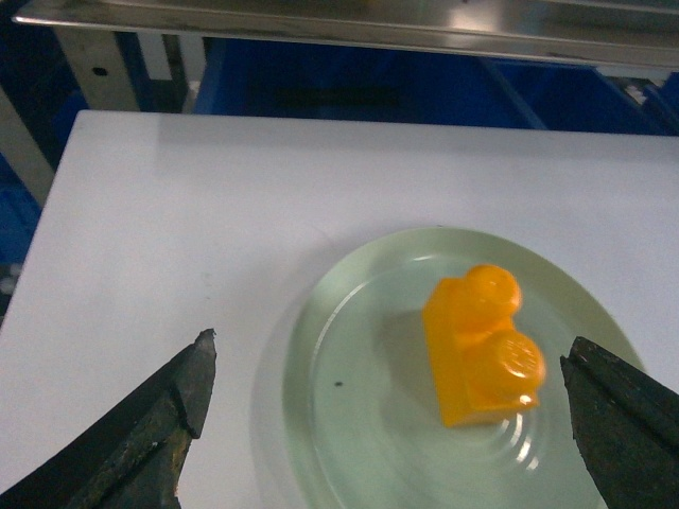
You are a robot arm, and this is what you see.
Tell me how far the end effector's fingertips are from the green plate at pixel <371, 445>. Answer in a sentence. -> The green plate at pixel <371, 445> is located 4.2 inches from the end effector's fingertips.
